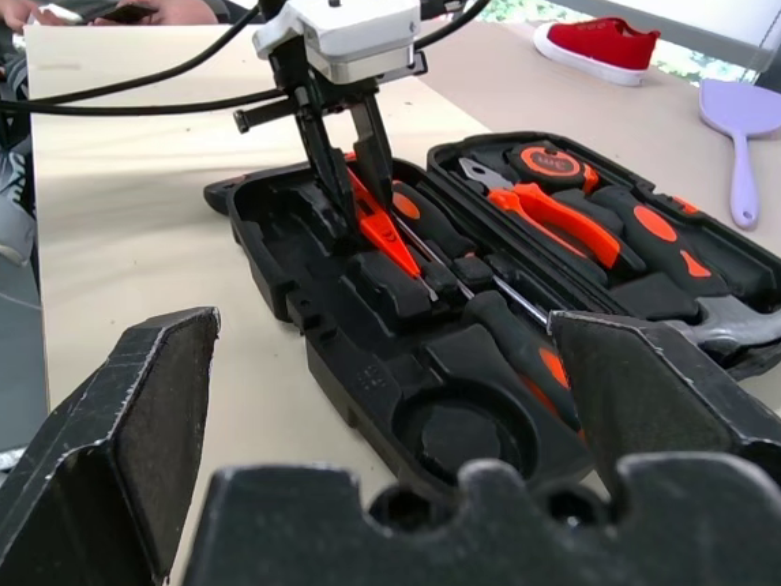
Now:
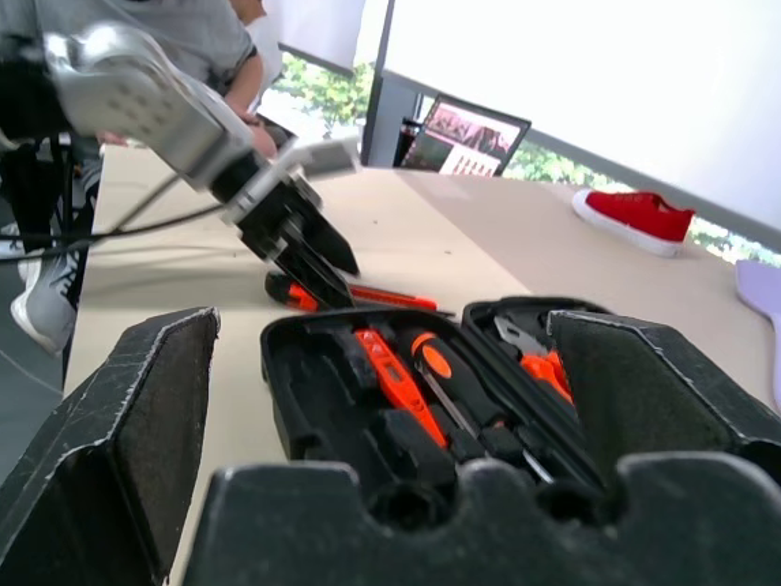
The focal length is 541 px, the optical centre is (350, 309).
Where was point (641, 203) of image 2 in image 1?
[604, 30]
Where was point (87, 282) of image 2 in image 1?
[37, 170]
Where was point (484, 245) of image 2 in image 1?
[445, 92]
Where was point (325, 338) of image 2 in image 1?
[291, 195]
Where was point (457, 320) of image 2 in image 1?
[422, 165]
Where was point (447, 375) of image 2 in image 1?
[416, 216]
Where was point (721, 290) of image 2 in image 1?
[684, 114]
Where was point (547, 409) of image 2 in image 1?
[515, 235]
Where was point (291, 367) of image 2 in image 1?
[261, 226]
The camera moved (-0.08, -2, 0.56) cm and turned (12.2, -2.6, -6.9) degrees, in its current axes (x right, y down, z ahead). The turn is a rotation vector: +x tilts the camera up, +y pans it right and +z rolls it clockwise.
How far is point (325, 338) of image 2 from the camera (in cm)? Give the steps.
In image 1: (291, 195)
Lens distortion: small
Corrected for the turn = (291, 195) rotated by (-12.2, 2.6, 6.9) degrees = (324, 307)
Disparity in y = 307 − 338 = -31 px
Pixels from centre = 307 − 309 = -2 px
Depth = (focal length × move down − pixels from centre × move ahead) ÷ disparity = (541 × (-2) − (-2) × 0.56) ÷ (-31) = (-1082 − (-1.12)) ÷ (-31) = -1080.88 ÷ (-31) = 34.9 cm
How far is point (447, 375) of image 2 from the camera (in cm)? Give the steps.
In image 1: (416, 216)
Lens distortion: small
Corrected for the turn = (416, 216) rotated by (-12.2, 2.6, 6.9) degrees = (444, 342)
Disparity in y = 342 − 375 = -33 px
Pixels from centre = 342 − 309 = 33 px
Depth = (focal length × move down − pixels from centre × move ahead) ÷ disparity = (541 × (-2) − 33 × 0.56) ÷ (-33) = (-1082 − 18.48) ÷ (-33) = -1100.48 ÷ (-33) = 33.3 cm
